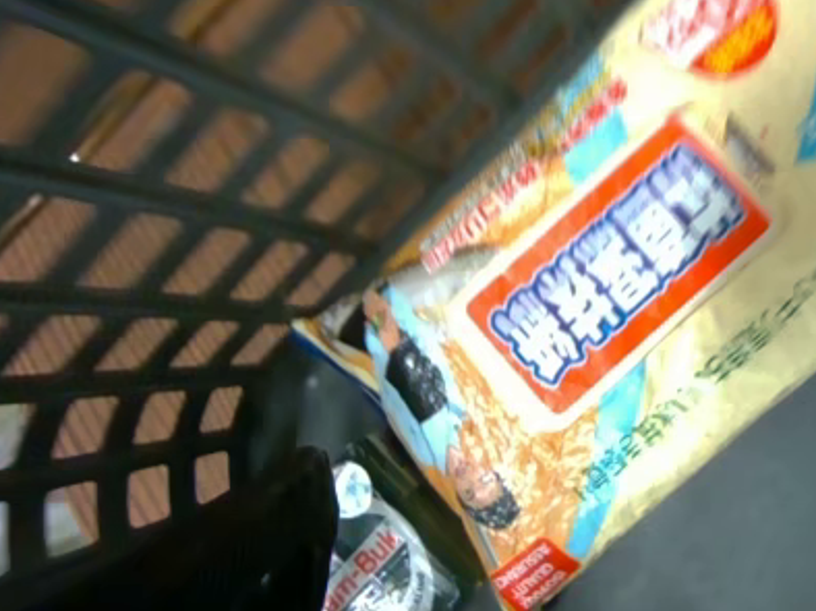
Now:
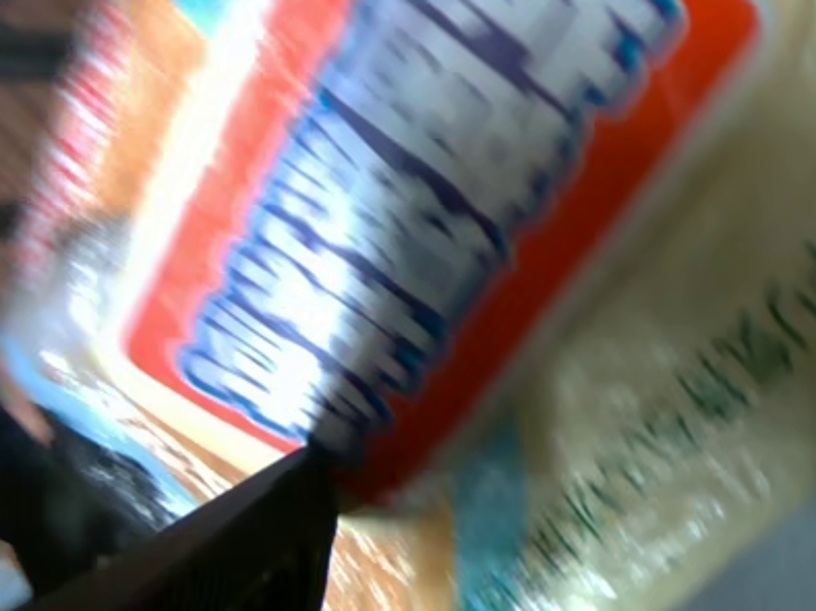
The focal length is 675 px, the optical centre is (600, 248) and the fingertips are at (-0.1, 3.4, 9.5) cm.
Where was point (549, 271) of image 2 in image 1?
[678, 297]
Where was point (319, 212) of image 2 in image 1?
[590, 259]
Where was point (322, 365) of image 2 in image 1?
[560, 328]
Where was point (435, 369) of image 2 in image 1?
[615, 335]
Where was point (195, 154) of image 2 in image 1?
[544, 227]
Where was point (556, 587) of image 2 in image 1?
[645, 451]
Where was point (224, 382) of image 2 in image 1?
[509, 330]
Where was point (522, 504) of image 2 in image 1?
[637, 406]
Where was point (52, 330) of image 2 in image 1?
[429, 293]
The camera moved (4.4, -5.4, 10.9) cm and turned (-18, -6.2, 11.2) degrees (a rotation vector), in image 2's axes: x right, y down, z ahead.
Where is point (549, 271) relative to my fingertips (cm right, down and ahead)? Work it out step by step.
Match in image 1: (678, 297)
Lens distortion: small
With the camera's turn undone = (678, 297) rotated by (18, 6.2, -11.2) degrees = (744, 57)
Parallax in y = 57 − 271 = -214 px
Pixels from centre = 57 − 248 = -191 px
Depth = (focal length × move down − pixels from centre × move ahead) / parallax = (675 × (-5.4) − (-191) × 10.9) / (-214) = (-3645 − (-2081.9)) / (-214) = -1563.1 / (-214) = 7.3 cm
Right of the camera = (x − centre x) × depth / focal length = (549 − 600) × 7.3 / 675 = -0.6 cm
Down from the camera = (y − centre y) × depth / focal length = (271 − 248) × 7.3 / 675 = 0.2 cm
Offset = (right, down, depth) − fingertips = (-0.6, 0.2, 7.3) − (-0.1, 3.4, 9.5) = (-0.5, -3.2, -2.2) cm
Between the fingers? no
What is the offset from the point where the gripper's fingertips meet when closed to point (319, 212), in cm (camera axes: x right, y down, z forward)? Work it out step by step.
Match in image 1: (590, 259)
Lens distortion: small
With the camera's turn undone = (590, 259) rotated by (18, 6.2, -11.2) degrees = (645, 36)
Parallax in x = 645 − 319 = 326 px
Pixels from centre = 645 − 600 = 45 px
Depth = (focal length × move right − pixels from centre × move ahead) / parallax = (675 × 4.4 − 45 × 10.9) / 326 = (2970 − 490.5) / 326 = 2479.5 / 326 = 7.6 cm
Right of the camera = (x − centre x) × depth / focal length = (319 − 600) × 7.6 / 675 = -3.2 cm
Down from the camera = (y − centre y) × depth / focal length = (212 − 248) × 7.6 / 675 = -0.4 cm
Offset = (right, down, depth) − fingertips = (-3.2, -0.4, 7.6) − (-0.1, 3.4, 9.5) = (-3.1, -3.8, -1.9) cm
Between the fingers? no
